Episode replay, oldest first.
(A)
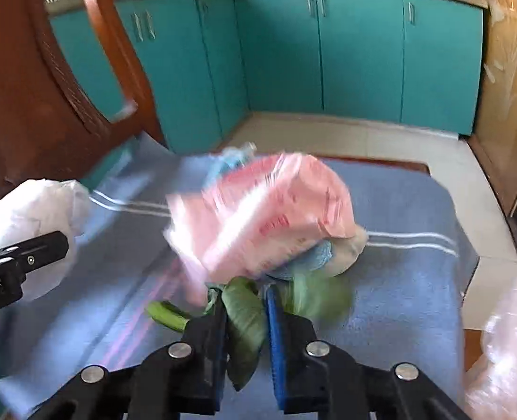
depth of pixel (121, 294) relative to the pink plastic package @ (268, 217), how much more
Something like 5.4 centimetres.

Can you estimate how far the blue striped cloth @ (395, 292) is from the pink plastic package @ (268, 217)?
11.5 centimetres

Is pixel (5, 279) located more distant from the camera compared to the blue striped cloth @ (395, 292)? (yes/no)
No

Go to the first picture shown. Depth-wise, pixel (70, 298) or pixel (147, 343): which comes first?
Pixel (147, 343) is closest.

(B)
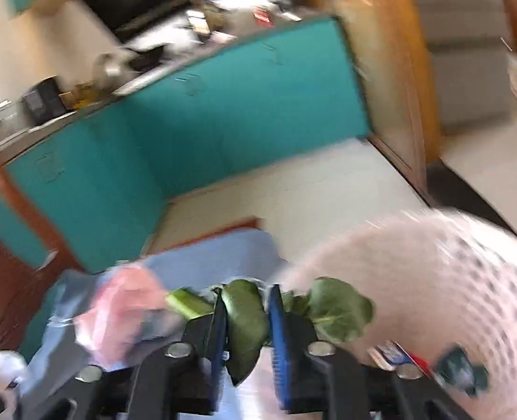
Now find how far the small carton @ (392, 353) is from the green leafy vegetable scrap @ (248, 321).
Somewhere around 30.5 centimetres.

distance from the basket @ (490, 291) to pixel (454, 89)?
Just about 146.8 centimetres.

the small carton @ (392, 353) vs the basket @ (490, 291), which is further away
The small carton is deeper.

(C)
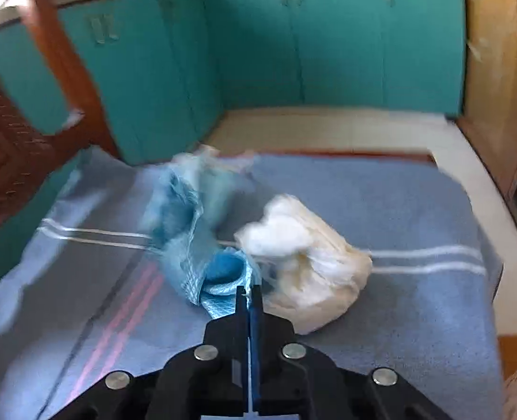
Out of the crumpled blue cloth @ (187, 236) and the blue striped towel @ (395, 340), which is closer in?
Pretty sure it's the blue striped towel.

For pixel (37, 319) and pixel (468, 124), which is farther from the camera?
Pixel (468, 124) sits farther back.

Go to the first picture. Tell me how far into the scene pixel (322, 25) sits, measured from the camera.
Roughly 117.7 centimetres.

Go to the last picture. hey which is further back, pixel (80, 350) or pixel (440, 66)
I think pixel (440, 66).

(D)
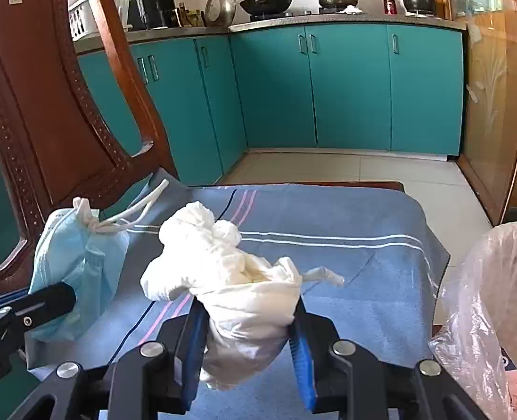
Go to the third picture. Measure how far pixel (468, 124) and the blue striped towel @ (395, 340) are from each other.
It's about 146.4 centimetres.

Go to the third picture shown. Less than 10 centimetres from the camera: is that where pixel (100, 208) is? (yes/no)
No

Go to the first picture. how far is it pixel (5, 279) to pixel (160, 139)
Estimated: 35.5 centimetres.

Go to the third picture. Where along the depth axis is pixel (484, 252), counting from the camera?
Looks like 17.5 centimetres.

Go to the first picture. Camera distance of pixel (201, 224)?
18.0 centimetres from the camera.

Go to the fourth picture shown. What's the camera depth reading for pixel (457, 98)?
I'd estimate 118.3 centimetres.

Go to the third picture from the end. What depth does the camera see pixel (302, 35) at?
The camera is 128.3 centimetres from pixel (302, 35).

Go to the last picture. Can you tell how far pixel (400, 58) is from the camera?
Close to 119.2 centimetres.

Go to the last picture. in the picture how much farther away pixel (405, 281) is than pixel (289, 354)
My estimate is 3.5 centimetres.

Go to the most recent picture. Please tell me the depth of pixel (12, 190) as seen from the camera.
It's 24.1 centimetres away.

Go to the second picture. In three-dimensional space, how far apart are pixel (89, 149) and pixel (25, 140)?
It's about 37.5 centimetres.

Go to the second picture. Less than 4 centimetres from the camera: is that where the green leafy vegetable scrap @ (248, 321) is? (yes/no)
No

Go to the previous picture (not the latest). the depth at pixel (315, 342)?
Maybe 14.5 centimetres.

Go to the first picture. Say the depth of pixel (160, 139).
42.9 centimetres, roughly.

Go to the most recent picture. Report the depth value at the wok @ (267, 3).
134.8 centimetres from the camera.

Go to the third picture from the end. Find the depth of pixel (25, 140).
Close to 75.2 centimetres.

